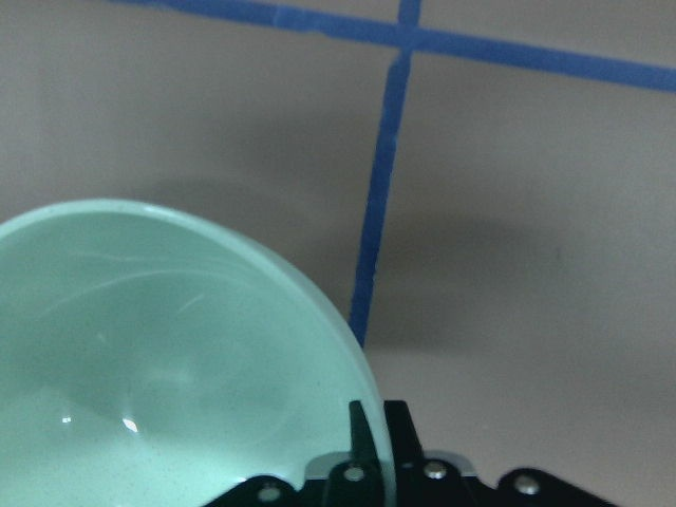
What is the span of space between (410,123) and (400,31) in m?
0.042

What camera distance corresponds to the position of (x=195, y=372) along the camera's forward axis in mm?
183

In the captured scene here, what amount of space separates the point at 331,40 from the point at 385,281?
0.389 feet

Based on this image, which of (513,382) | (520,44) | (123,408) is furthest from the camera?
(513,382)

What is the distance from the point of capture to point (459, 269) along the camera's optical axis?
0.246 meters

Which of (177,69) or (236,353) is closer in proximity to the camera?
(236,353)

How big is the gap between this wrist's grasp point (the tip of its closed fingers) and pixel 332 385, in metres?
0.021

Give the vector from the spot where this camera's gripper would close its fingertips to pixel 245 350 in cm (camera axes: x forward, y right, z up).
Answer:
(2.0, -4.8, 2.2)

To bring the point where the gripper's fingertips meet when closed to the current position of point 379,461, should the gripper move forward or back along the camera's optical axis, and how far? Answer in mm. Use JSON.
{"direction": "back", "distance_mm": 38}

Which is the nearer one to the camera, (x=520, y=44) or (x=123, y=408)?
(x=123, y=408)

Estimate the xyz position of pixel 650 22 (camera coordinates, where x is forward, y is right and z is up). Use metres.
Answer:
(0.221, 0.140, 0.105)

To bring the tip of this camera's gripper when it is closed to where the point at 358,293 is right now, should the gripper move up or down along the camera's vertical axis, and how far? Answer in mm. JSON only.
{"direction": "up", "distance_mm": 38}

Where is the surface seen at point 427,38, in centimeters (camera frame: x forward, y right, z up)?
(22.7, 3.9, 10.0)

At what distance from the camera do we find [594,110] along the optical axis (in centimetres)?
22.9

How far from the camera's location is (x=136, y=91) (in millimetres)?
238

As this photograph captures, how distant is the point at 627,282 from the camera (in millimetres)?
243

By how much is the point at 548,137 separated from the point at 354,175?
0.309 ft

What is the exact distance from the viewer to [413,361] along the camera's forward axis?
0.842 feet

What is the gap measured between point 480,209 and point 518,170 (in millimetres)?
26

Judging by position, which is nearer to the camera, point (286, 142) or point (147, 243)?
point (147, 243)

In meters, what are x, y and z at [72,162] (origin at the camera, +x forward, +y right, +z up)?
(0.246, -0.136, 0.046)

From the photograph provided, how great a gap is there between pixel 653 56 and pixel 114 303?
25.5cm

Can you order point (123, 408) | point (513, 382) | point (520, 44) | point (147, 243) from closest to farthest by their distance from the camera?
point (147, 243)
point (123, 408)
point (520, 44)
point (513, 382)

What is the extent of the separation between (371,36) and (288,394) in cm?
16.4

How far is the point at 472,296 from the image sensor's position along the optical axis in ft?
0.814

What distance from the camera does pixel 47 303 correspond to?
0.166 m

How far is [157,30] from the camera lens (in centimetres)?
23.2
